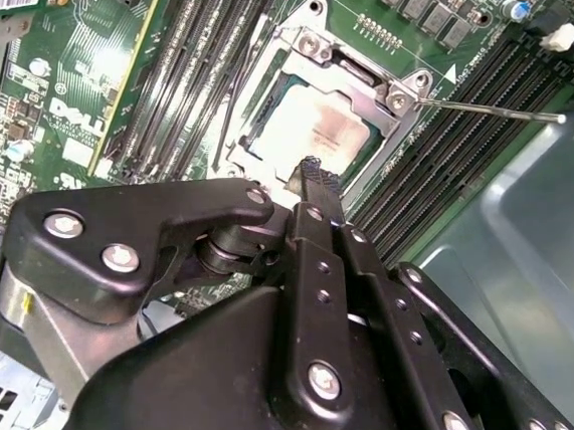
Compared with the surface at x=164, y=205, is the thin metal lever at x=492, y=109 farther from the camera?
Yes.
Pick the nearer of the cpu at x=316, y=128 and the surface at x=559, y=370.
surface at x=559, y=370
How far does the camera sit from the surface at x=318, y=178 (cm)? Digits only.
15.1
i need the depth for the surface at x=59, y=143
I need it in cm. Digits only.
19.5
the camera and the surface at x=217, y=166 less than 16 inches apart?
Yes.
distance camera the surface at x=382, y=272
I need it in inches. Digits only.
4.3
